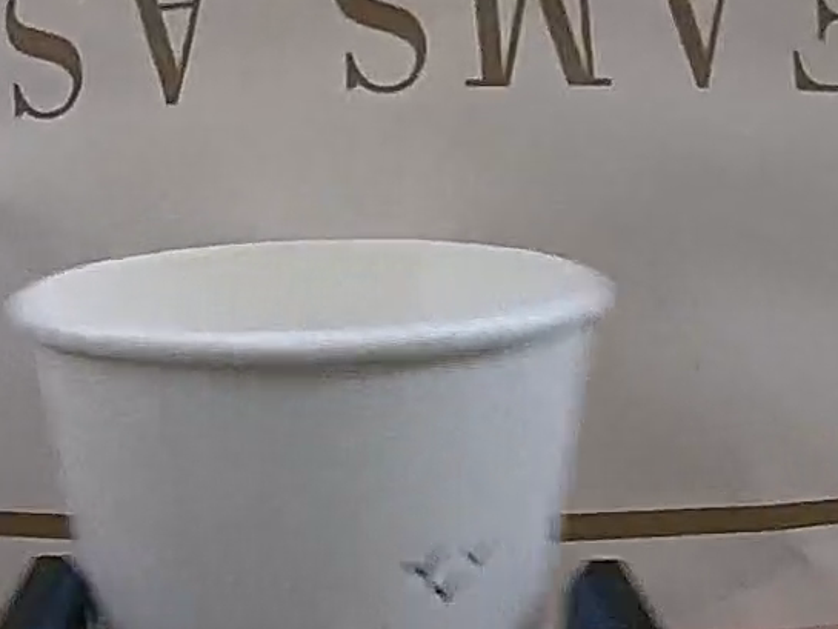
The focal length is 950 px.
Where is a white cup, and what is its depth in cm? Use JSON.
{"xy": [311, 443], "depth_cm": 9.0}
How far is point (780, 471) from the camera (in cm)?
15.7
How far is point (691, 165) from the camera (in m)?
0.154
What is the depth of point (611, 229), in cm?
15.7
